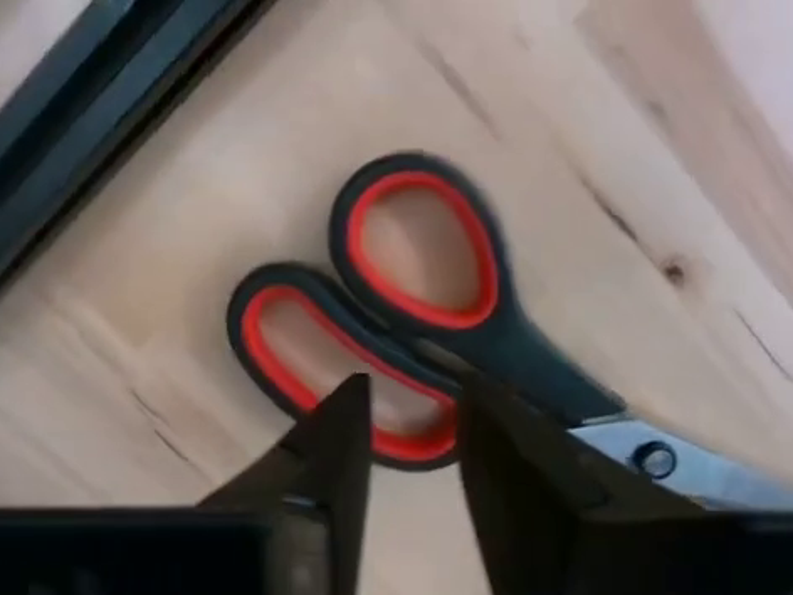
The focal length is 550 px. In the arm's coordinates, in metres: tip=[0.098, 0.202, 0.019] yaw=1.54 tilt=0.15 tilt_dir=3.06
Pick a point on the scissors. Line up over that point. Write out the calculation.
Scissors: at (471, 336)
Going straight down, the gripper lands at: (413, 361)
Offset right in the image ≈ 0.014 m
Offset up in the image ≈ 0.006 m
Image right, in the arm's axes = (cos(yaw), sin(yaw)) = (cos(1.54), sin(1.54)) = (0.031, 1.000)
Image up, in the arm's axes = (-sin(yaw), cos(yaw)) = (-1.000, 0.031)
Move = offset right × image right + offset up × image up = 0.014 × (0.031, 1.000) + 0.006 × (-1.000, 0.031) = (-0.006, 0.014) m
Goal = tip + move = (0.098, 0.202) + (-0.006, 0.014) = (0.092, 0.216) m
Distance to move = √((-0.006)² + 0.014²) = 0.015 m
Already lined up (within 0.02 m)? 0.015 < 0.02, so yes
